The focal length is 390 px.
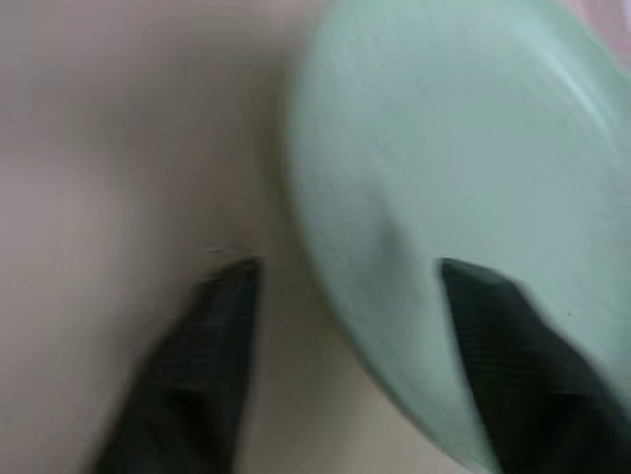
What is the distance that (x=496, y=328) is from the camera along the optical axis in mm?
77

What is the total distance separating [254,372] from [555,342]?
2.35 inches

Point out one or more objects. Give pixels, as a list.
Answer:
- green plate [464,198]

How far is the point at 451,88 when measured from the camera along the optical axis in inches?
6.19

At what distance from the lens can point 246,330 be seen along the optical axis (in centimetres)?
8.4

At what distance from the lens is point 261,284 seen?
96 millimetres

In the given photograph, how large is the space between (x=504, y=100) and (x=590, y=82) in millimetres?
60

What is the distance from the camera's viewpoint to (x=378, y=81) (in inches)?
5.33

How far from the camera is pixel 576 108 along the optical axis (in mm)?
196

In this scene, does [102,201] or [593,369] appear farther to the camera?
[102,201]

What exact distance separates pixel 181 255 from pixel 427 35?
0.13 m

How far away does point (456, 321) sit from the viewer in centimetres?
9.3

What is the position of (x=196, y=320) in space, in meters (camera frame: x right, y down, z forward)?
(-0.022, 0.015, 0.072)

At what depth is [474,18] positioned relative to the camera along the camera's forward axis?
0.17 m

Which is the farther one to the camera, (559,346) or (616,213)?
(616,213)

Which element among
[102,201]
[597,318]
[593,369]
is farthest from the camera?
[597,318]

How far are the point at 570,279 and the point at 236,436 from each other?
160mm

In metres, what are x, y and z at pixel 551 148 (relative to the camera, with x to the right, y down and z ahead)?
(0.114, -0.044, 0.187)
